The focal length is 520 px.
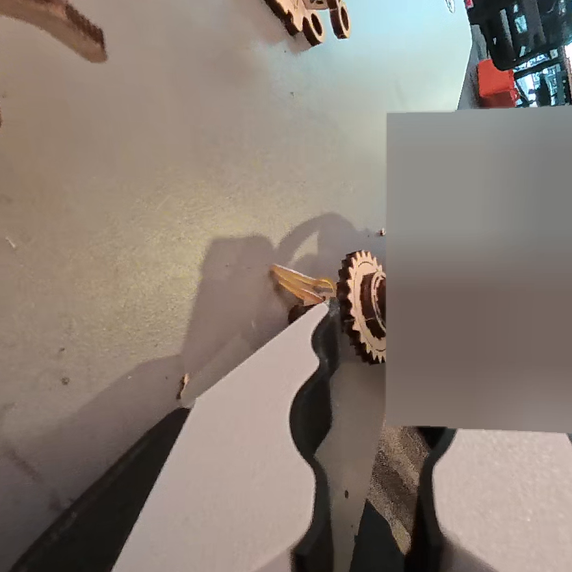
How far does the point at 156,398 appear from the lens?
0.120 m

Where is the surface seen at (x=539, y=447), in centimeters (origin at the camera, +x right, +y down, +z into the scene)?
(4.2, 2.6, 7.6)

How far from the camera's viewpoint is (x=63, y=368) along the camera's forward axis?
0.105m

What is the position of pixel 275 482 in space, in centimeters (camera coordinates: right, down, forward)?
(-0.1, 3.0, 7.7)

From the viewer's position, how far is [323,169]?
0.213 m

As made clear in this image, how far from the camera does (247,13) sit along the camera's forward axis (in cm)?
19.1

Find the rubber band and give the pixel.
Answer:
(302, 285)

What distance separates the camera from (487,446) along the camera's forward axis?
0.255ft

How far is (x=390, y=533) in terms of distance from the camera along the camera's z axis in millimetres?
209

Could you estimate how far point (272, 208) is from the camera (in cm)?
17.7

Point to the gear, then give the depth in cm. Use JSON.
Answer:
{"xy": [363, 305], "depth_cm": 15.1}

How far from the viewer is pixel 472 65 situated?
4675mm
